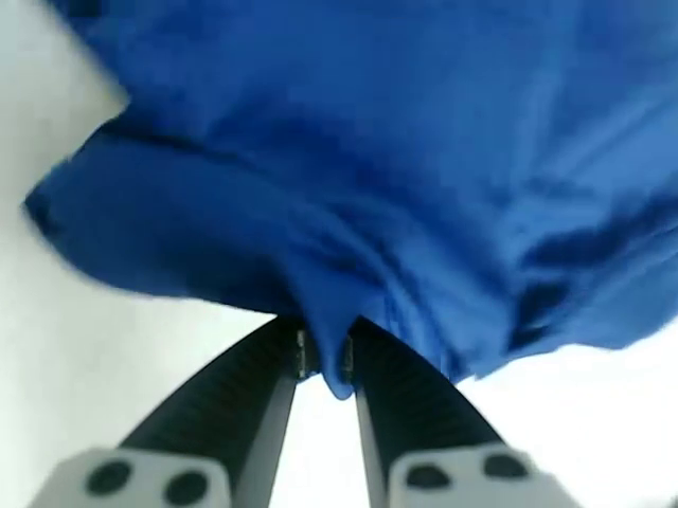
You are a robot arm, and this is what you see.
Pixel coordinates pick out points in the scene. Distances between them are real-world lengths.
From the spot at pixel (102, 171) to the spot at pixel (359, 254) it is 2.9 in.
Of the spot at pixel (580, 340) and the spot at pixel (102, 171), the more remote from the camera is the spot at pixel (580, 340).
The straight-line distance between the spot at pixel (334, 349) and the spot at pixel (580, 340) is 3.7 in.
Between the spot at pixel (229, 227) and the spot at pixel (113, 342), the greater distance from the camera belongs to the spot at pixel (113, 342).
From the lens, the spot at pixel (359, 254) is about 5.7 in away.
